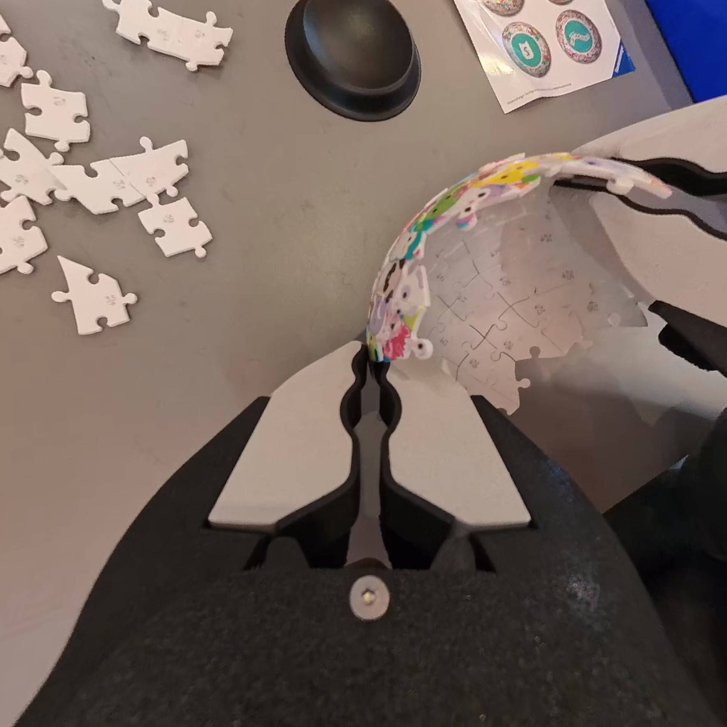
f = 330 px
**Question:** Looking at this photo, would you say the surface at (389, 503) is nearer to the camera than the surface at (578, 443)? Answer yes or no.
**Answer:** yes

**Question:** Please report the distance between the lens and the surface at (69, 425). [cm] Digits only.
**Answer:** 17.2

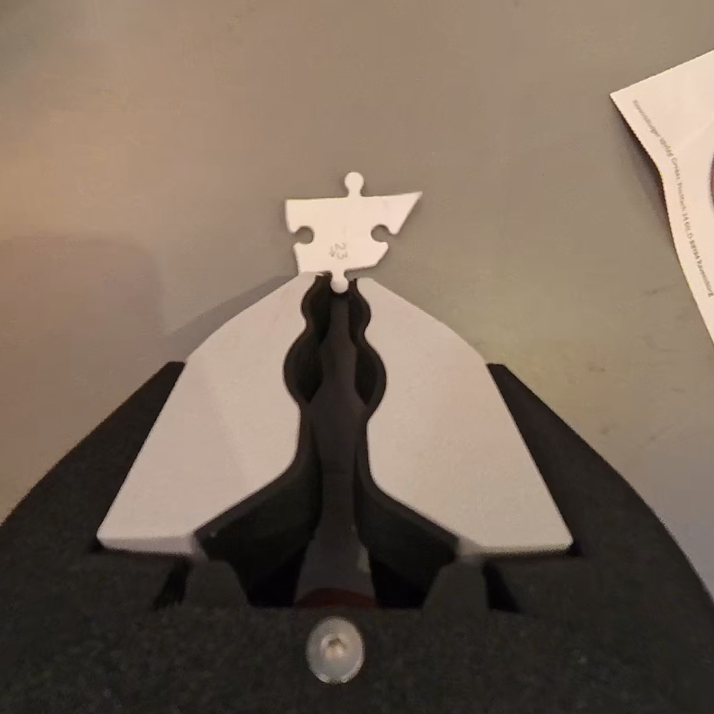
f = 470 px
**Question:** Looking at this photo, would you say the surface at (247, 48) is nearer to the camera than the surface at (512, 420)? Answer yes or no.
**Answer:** no

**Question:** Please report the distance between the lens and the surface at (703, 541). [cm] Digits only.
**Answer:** 16.3

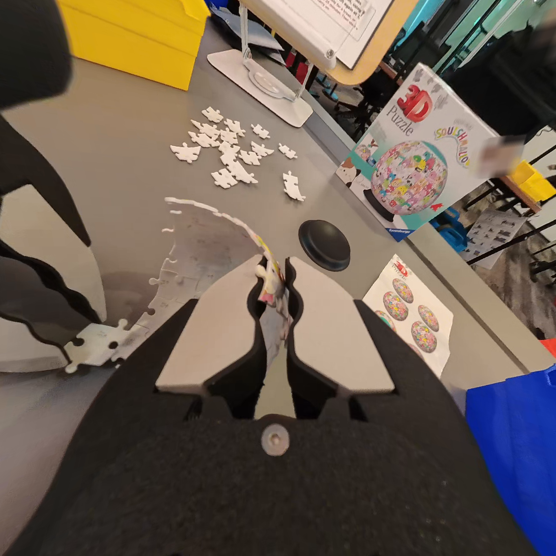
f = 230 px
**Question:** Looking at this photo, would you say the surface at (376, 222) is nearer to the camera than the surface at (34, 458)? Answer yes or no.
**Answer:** no

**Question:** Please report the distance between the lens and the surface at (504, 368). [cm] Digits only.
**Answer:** 40.7

